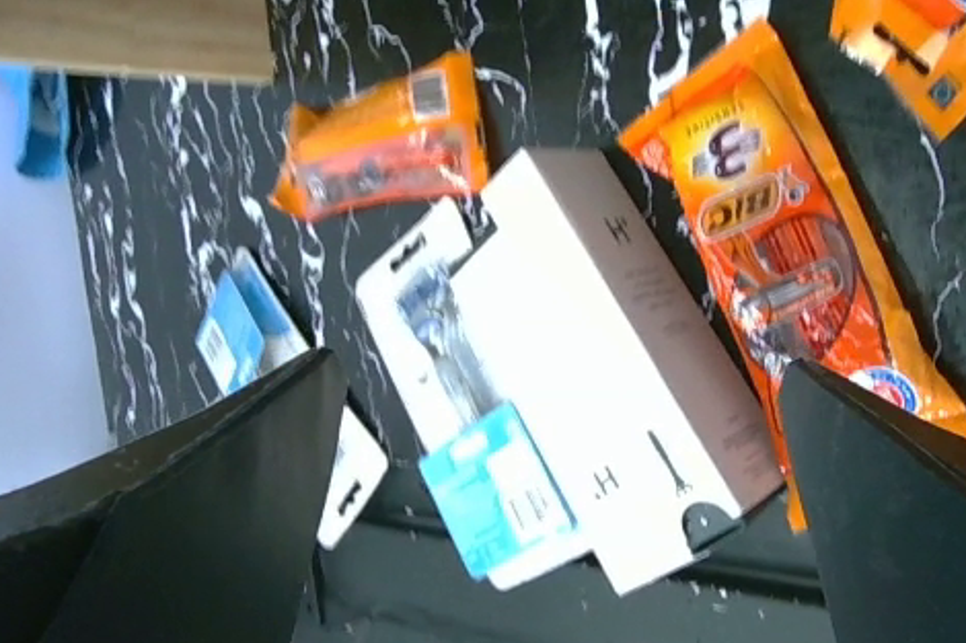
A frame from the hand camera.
To hold on to the orange pouch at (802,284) for as long as possible while panning, which way should the camera go, right or left? Answer: right
After a quarter turn to the left, which edge would the orange pouch be closer to, the bottom or top? Answer: top
